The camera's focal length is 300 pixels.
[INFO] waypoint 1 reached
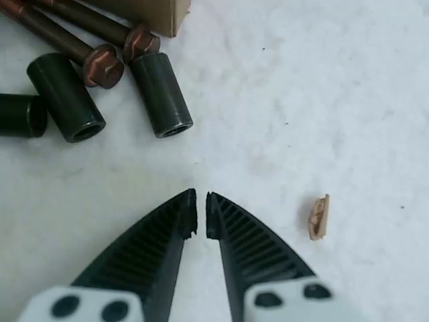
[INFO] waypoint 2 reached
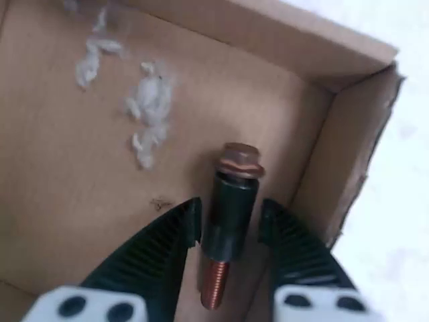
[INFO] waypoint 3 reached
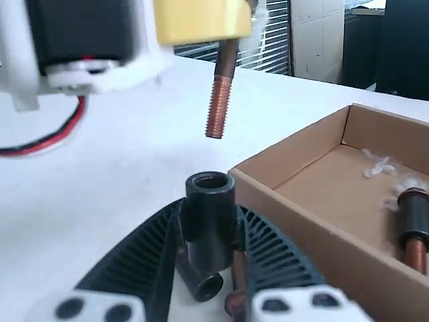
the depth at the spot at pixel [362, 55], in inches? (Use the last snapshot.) 48.3
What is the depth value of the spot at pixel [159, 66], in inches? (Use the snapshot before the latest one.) 4.8
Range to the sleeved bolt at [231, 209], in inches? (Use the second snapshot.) 4.4
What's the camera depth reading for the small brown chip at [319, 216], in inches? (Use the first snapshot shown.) 5.5
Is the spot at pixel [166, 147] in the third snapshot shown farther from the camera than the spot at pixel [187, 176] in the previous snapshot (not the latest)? yes
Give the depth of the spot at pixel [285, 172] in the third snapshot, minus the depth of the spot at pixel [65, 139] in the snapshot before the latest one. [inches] 4.3
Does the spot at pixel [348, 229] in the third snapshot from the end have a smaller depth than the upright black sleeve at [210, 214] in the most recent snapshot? no
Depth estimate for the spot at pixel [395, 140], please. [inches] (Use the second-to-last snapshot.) 5.2
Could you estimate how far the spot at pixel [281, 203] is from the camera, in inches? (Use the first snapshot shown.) 5.7
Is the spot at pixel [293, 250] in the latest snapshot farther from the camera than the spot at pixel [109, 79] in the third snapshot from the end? no
